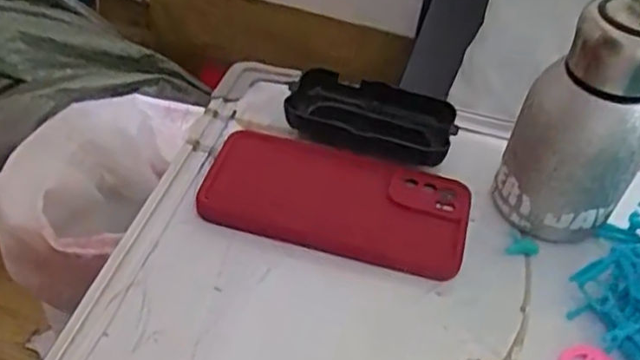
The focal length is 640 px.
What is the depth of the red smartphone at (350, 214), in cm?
39.4
